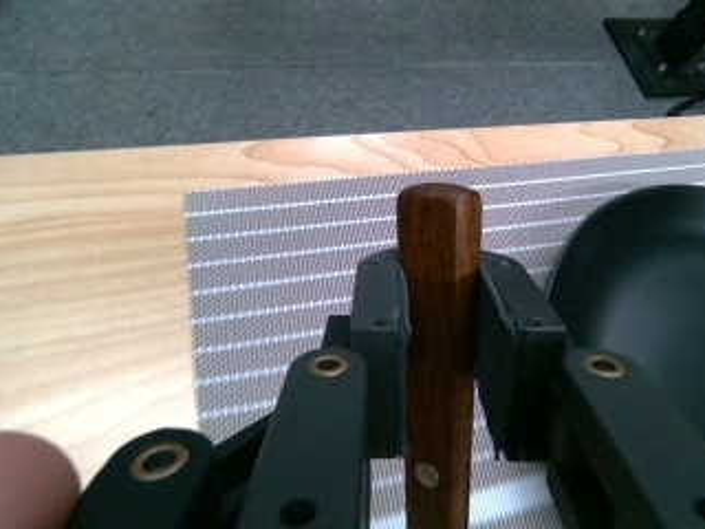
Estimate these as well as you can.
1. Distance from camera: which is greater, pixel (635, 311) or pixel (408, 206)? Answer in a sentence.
Pixel (635, 311) is farther.
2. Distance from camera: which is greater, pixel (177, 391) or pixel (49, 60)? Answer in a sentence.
Pixel (49, 60) is farther.
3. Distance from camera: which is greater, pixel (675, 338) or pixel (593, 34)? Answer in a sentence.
Pixel (593, 34) is farther.
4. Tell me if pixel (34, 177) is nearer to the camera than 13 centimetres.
no
